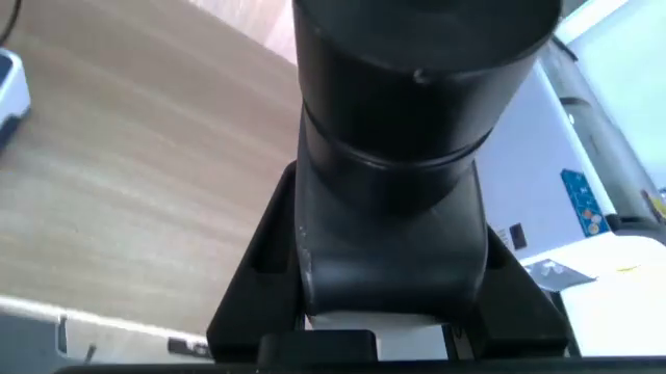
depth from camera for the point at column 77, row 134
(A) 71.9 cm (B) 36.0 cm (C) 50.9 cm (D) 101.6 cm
(B)
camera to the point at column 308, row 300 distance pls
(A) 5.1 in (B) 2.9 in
(B)
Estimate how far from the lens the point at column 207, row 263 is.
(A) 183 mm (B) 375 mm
(B)
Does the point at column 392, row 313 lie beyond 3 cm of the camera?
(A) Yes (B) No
(A)
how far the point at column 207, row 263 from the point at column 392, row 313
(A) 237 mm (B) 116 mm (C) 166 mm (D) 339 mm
(D)
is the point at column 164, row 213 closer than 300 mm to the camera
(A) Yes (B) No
(B)
